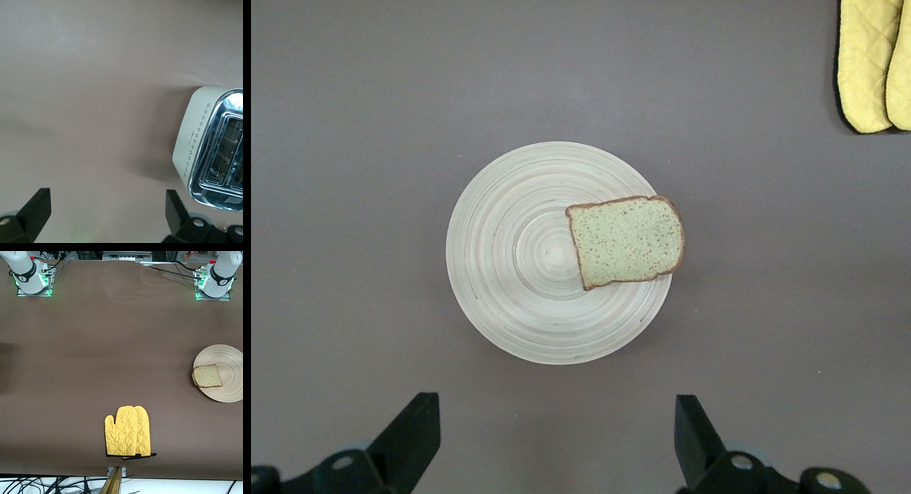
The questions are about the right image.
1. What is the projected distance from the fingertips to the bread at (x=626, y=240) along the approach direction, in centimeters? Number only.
35
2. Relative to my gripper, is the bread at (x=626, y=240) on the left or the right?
right
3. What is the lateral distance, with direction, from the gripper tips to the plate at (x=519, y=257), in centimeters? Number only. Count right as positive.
-8
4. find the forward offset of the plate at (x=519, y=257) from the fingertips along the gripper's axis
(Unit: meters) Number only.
0.39
